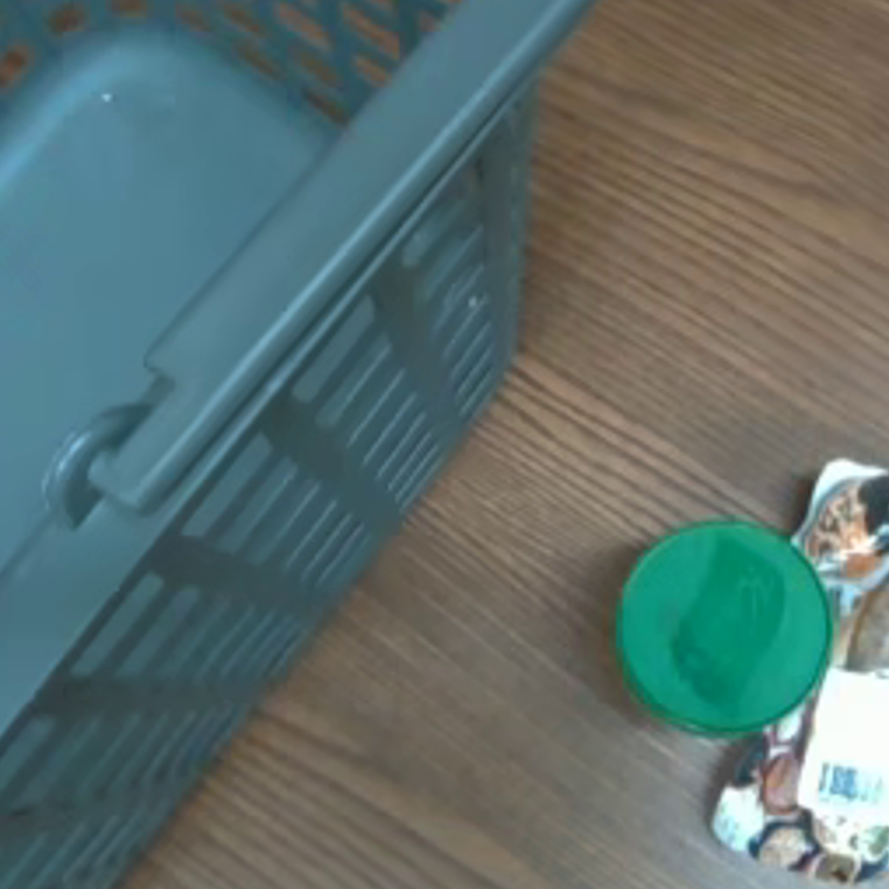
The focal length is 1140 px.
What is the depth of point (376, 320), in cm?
24.8
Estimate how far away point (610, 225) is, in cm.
46.1
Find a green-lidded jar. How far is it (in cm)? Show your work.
Position in the image: (726, 600)
Endpoints: (617, 628), (831, 628)
Span in pixels = 831 - 617 = 214 px
True span ≈ 6.5 cm
Depth = focal length × true span / span in pixels = 1140 × 6.5 / 214 = 34.6 cm
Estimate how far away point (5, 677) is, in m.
0.18
